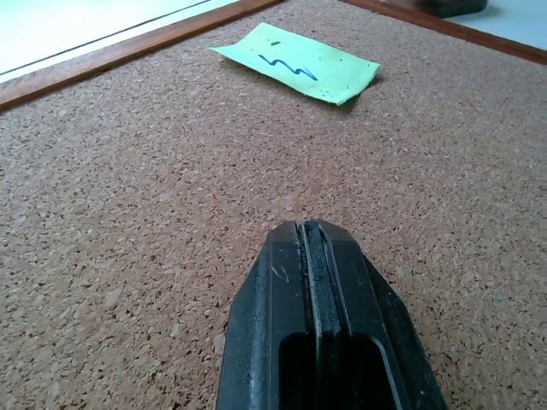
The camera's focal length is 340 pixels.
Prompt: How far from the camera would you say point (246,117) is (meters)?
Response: Maybe 0.155 m.

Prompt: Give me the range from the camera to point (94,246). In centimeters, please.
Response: Somewhere near 10.6 cm.

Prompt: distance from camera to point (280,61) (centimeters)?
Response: 18.9 cm.

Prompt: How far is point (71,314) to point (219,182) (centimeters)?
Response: Estimated: 6.3 cm.

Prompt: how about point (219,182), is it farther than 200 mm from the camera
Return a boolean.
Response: False

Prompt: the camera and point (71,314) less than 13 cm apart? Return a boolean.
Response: True

